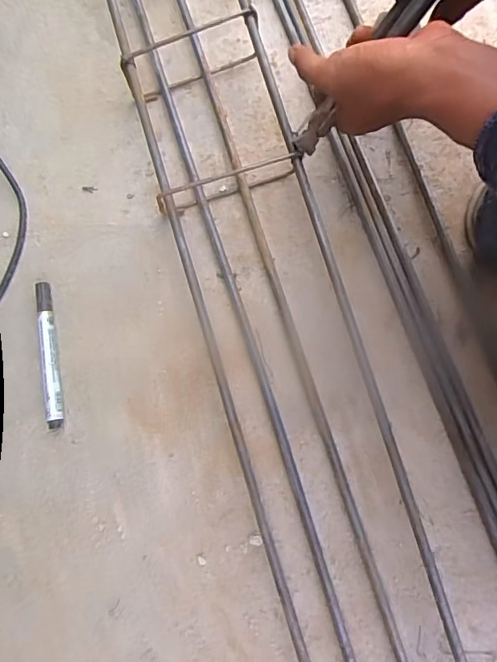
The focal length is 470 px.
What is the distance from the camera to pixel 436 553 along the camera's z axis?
1.419ft

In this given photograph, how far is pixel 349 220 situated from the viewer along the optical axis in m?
0.493

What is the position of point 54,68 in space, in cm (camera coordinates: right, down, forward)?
(-21.9, -29.6, 52.8)

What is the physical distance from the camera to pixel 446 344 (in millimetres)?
477

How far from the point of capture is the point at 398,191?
1.646 ft

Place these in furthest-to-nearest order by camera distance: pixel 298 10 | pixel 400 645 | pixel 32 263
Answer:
pixel 298 10
pixel 32 263
pixel 400 645

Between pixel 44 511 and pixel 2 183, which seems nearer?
pixel 44 511

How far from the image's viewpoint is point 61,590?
42.4 cm

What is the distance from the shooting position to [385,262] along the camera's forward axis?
48.6 centimetres

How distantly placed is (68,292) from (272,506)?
291mm

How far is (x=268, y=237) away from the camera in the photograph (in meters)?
0.487

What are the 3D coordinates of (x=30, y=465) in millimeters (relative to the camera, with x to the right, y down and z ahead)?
(-207, 128, 446)

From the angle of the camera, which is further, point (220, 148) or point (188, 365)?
point (220, 148)

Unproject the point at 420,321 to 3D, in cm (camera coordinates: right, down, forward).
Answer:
(17.6, -0.9, 48.1)

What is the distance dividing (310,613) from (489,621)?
0.161 m

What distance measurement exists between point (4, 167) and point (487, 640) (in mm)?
654

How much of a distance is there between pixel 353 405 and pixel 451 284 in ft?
0.535

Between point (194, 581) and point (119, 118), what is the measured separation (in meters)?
0.478

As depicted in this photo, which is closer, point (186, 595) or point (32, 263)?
point (186, 595)

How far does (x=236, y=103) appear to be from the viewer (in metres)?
0.521

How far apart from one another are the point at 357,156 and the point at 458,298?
183 millimetres

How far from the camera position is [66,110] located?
1.692 ft

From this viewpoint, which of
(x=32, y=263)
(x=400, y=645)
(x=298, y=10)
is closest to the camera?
(x=400, y=645)
